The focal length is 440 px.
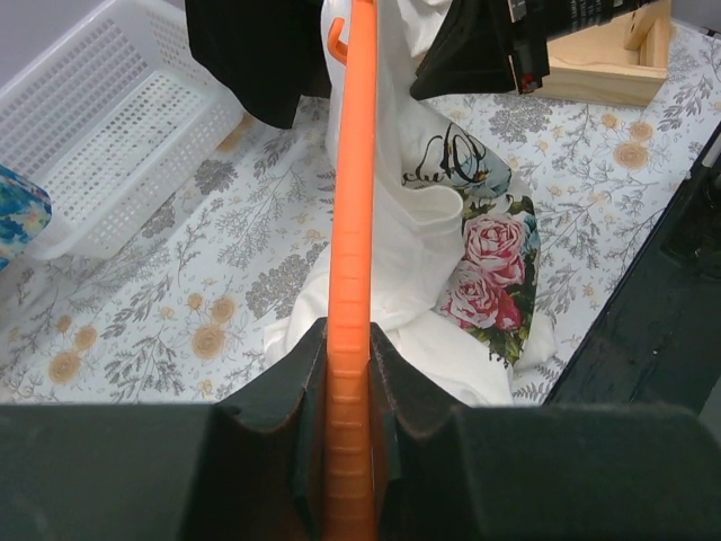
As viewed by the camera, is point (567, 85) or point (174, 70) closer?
point (567, 85)

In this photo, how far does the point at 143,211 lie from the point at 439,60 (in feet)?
1.366

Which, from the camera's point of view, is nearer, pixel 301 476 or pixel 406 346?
pixel 301 476

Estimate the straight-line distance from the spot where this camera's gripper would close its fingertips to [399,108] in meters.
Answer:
0.240

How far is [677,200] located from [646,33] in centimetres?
23.1

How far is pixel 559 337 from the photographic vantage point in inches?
18.70

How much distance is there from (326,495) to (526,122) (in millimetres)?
588

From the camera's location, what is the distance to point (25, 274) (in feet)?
1.910

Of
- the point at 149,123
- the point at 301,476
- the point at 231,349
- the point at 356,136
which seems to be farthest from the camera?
the point at 149,123

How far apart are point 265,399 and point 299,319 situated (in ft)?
1.360

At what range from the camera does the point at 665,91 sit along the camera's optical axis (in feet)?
1.865

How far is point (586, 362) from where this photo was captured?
460mm

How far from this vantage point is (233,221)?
573 millimetres

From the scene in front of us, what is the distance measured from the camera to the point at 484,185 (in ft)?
1.276

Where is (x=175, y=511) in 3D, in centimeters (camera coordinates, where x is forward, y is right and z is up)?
(3.0, -1.2, -1.6)

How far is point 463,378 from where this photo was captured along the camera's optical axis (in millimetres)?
422

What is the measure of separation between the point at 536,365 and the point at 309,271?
27.6 cm

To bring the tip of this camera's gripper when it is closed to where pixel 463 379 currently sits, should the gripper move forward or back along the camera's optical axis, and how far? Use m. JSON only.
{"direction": "forward", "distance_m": 0.272}

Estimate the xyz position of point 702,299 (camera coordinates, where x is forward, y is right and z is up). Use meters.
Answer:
(0.468, 0.376, -0.026)

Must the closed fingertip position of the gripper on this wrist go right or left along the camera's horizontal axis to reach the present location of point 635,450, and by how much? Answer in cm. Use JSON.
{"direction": "right", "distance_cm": 2.2}

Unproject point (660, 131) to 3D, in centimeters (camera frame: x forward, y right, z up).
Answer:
(54.8, 38.8, 18.0)

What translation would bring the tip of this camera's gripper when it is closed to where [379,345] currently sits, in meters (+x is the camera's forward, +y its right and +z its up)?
(-0.035, 0.008, 0.000)

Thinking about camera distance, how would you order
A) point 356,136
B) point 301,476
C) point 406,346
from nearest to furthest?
point 301,476
point 356,136
point 406,346

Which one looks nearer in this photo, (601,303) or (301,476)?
(301,476)

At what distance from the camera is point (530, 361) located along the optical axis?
461 mm

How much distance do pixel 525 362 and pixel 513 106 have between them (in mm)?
342

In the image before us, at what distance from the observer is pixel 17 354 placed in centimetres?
54.1
